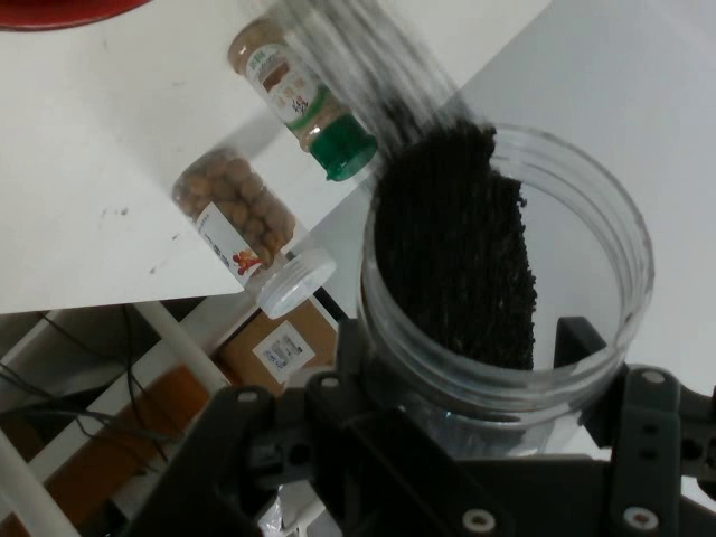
Please tell me the depth of the green-capped spice bottle as seen from the camera. Give it in m. A rough figure will do.
Approximately 0.39 m.

Edge to edge, how wide is the green-capped spice bottle, in m? A rough figure will do.
My estimate is 0.03 m.

What's the overall length of the green-capped spice bottle, in m? A rough figure will do.
Roughly 0.11 m at its longest.

